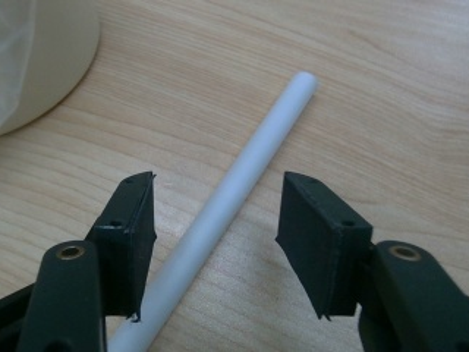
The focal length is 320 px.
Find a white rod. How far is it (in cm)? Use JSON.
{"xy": [134, 333], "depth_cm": 10.9}
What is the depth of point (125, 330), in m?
0.110
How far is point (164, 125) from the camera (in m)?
0.154
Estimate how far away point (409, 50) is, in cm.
16.7
